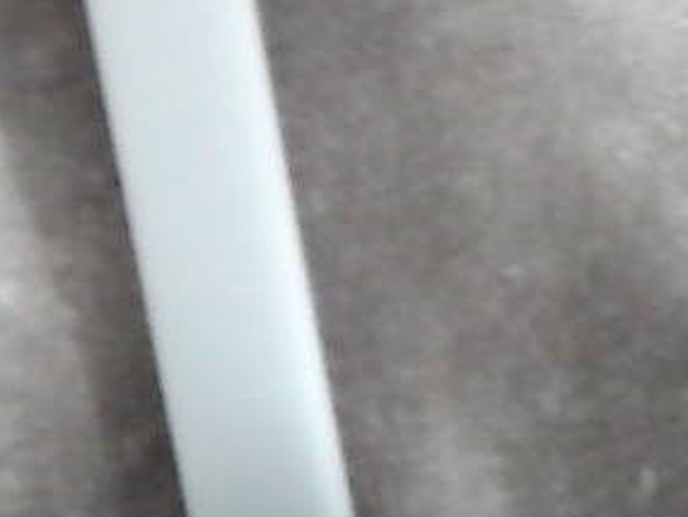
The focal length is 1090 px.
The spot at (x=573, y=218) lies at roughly 145 mm from the camera.
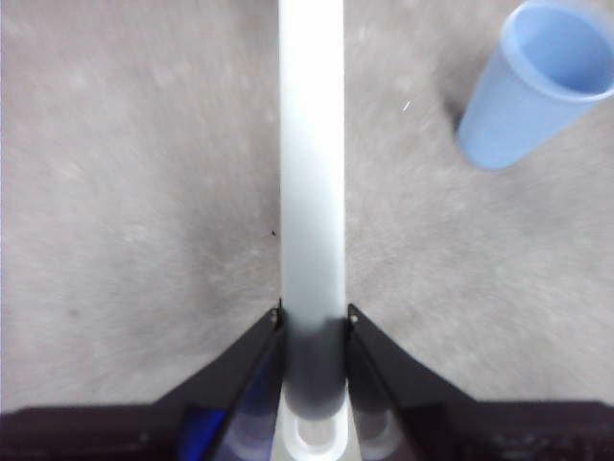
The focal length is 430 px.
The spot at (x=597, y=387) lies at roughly 309 mm from the camera.
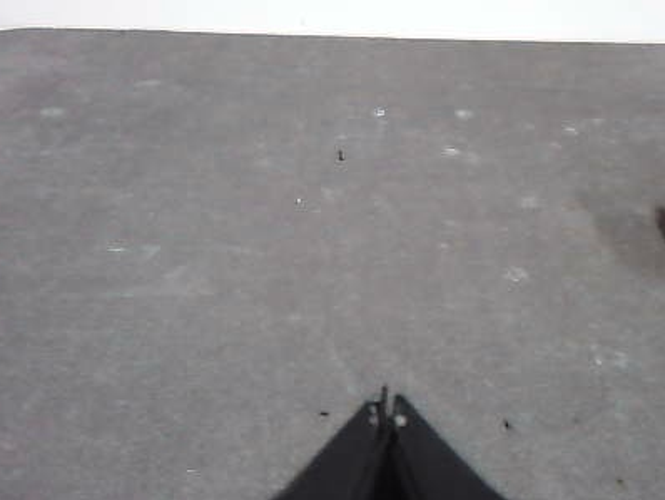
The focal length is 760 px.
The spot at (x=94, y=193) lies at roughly 463 mm from the camera.
